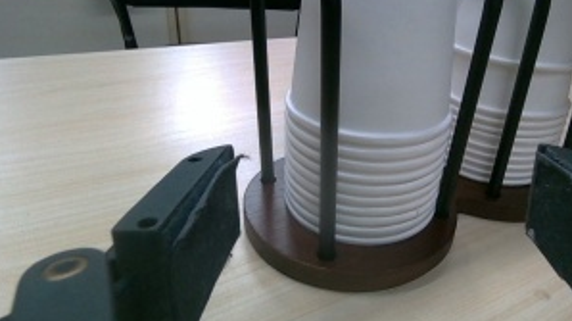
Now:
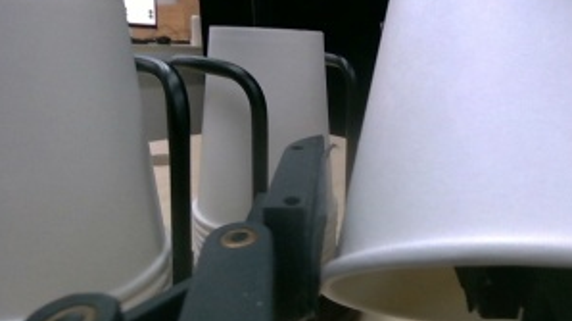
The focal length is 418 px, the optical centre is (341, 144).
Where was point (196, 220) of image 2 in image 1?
[446, 97]
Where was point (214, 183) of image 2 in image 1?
hidden
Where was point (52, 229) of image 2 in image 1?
[403, 76]
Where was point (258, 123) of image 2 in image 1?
[540, 13]
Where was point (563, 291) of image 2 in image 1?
on the gripper
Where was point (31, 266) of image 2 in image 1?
[386, 100]
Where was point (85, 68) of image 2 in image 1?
out of view
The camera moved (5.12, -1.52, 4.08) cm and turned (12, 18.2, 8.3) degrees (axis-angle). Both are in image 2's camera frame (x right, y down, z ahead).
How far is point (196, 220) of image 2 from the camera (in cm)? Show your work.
Same point in image 1: (446, 97)
Lens distortion: small
Without the rotation = (446, 97) rotated by (-12, -18.2, -8.3) degrees = (310, 181)
Parallax in x = 310 - 196 = 114 px
Pixels from centre = 310 - 341 = -31 px
Depth = (focal length × move right - pixels from centre × move ahead) / parallax = (418 × 5.12 - (-31) × 4.08) / 114 = (2140.16 - (-126.48)) / 114 = 2266.64 / 114 = 19.9 cm
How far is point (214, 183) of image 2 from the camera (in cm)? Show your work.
Same point in image 1: hidden, so can't triangulate
Depth ≈ 19.2 cm
